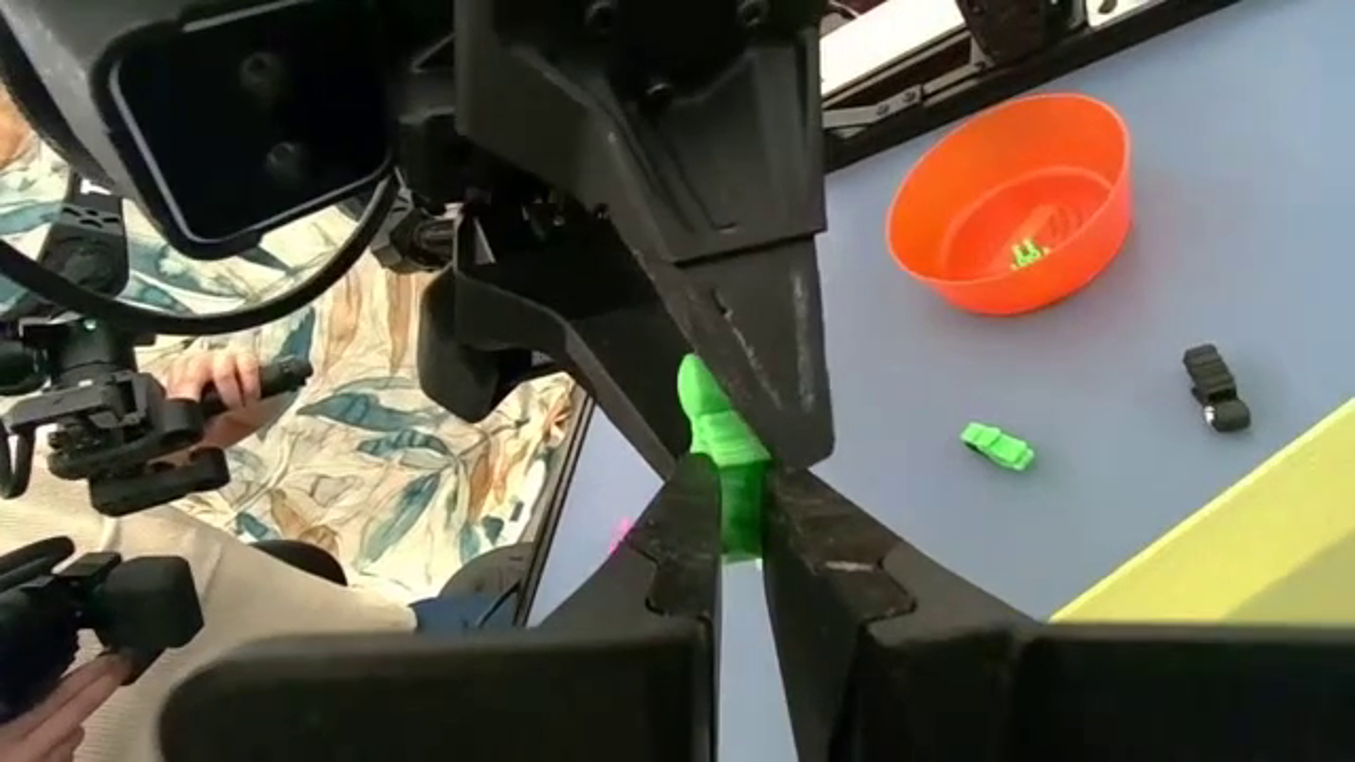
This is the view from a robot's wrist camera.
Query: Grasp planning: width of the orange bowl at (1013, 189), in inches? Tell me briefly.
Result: Around 4.6 inches, I'd say.
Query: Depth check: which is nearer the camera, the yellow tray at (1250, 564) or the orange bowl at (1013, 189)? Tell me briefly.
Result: The yellow tray is in front.
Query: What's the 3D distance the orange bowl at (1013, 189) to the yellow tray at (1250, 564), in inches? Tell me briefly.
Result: Roughly 9.3 inches in a straight line.
